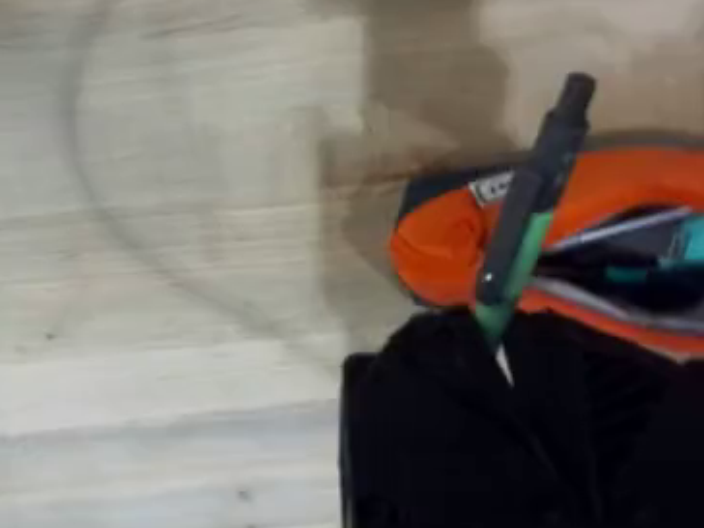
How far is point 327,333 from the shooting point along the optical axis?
0.436m

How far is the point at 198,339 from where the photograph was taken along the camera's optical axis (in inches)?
17.03

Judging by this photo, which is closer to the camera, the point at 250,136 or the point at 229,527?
the point at 250,136

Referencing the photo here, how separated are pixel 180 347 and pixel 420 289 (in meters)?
0.159

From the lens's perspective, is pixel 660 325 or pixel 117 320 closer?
pixel 660 325

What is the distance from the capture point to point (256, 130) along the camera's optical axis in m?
0.399

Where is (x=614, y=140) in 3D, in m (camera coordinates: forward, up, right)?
(0.412, 0.071, 0.151)

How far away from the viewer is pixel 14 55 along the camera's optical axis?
38.1 centimetres

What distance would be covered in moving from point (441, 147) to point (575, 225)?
11.1 centimetres

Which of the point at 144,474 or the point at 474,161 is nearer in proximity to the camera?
the point at 474,161

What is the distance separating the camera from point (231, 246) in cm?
41.7

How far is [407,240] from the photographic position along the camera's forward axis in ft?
1.224

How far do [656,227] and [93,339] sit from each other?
33.3cm

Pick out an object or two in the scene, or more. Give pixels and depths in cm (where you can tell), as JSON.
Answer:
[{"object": "bag", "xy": [685, 190], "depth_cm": 32.7}, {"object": "pen", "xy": [530, 209]}]

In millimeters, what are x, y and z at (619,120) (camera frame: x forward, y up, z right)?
(409, 82, 153)

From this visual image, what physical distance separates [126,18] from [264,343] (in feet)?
0.662

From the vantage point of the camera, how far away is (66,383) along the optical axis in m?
0.436

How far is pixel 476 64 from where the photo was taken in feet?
1.299
